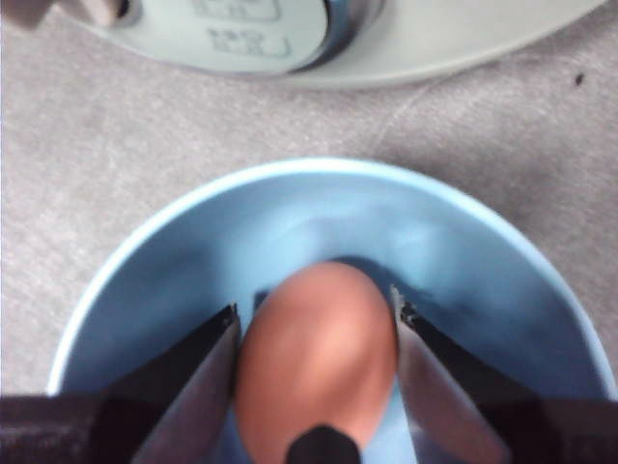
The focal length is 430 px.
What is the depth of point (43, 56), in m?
0.176
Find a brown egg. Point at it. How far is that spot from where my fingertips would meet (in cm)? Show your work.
Where the fingertips would meet: at (316, 314), depth ≈ 13.4 cm
Brown egg: at (319, 360), depth ≈ 10.5 cm
Ahead = object depth − fingertip depth = 10.5 − 13.4 = -2.9 cm
Right of the fingertips ≈ 0.1 cm
Down from the fingertips ≈ 0.5 cm
Distance = √(ahead² + right² + down²) = √((-2.9)² + 0.1² + 0.5²) = 2.9 cm
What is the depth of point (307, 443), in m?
0.065
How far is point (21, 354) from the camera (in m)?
0.164
